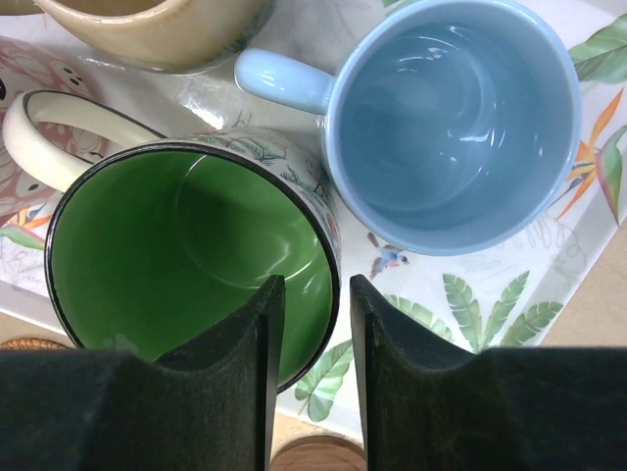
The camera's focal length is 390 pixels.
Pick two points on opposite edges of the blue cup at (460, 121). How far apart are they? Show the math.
Physical span ≈ 8.9 cm
Edge pixels: (325, 160), (578, 89)
Span in pixels = sqrt((578 - 325)^2 + (160 - 89)^2) = 263 px
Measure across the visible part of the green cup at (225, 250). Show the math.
Physical span ≈ 9.5 cm
Edge pixels: (52, 219), (337, 271)
Span in pixels = sqrt((337 - 52)^2 + (271 - 219)^2) = 290 px
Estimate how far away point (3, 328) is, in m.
0.282
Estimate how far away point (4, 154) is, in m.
0.154
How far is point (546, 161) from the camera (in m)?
0.146
